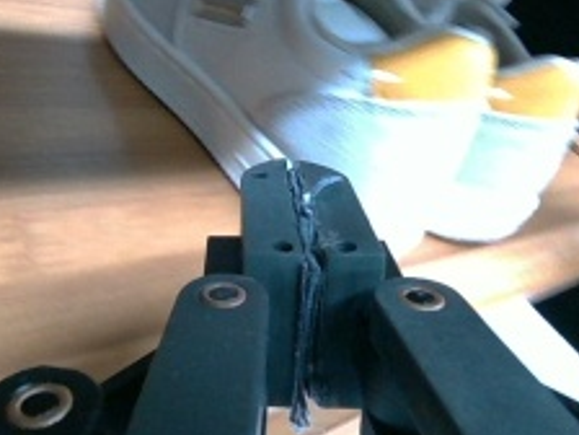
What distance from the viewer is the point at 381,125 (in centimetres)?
14.4

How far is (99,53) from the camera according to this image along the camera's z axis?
0.626ft

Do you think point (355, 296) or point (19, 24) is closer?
point (355, 296)

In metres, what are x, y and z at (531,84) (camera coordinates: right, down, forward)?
(0.072, -0.040, 0.170)

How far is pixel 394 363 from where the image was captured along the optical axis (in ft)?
0.223

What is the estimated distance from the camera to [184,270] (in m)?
0.140

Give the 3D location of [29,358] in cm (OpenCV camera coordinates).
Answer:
(-5.0, 2.7, 10.6)

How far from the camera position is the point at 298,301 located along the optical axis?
0.080 meters

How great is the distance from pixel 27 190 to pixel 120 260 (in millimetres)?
30

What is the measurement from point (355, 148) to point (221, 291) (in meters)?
0.084

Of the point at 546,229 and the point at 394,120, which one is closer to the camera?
the point at 394,120

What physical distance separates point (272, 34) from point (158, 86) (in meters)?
0.050

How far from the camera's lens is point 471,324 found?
0.226 ft

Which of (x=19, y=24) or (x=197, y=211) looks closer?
(x=197, y=211)

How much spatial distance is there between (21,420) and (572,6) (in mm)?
1264

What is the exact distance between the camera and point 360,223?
0.088m

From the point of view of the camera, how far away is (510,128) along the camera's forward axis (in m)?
0.175

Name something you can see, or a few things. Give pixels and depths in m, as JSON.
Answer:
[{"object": "shoes", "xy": [342, 66], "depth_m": 0.141}]
